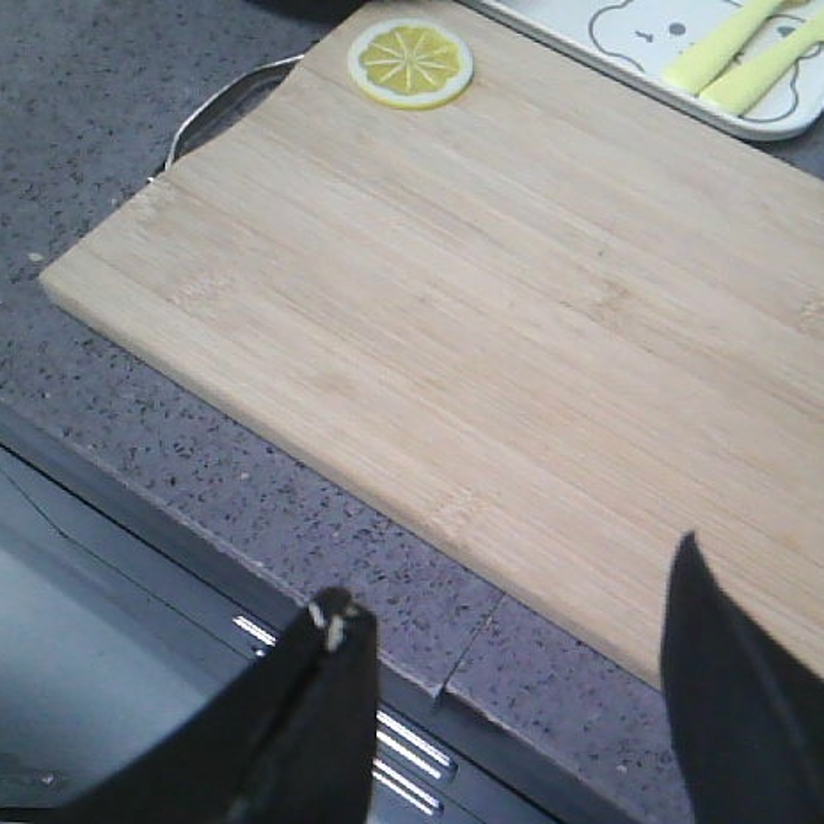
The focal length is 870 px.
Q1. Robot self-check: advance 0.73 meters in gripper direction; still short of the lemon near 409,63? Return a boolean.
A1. false

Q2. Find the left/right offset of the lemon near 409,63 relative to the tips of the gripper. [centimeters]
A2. left 4.6

